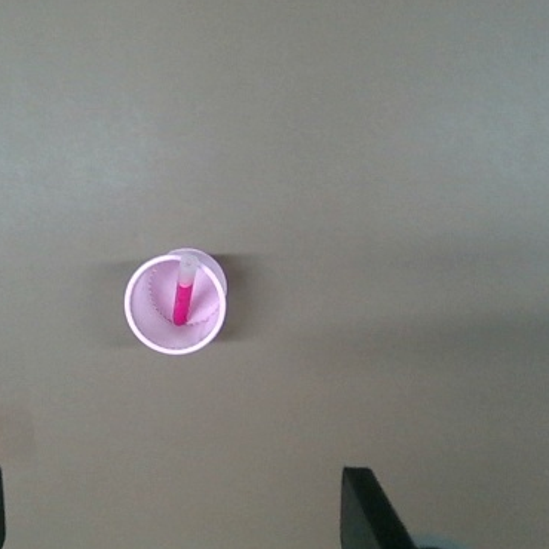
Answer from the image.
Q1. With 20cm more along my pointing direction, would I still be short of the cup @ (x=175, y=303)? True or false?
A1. True

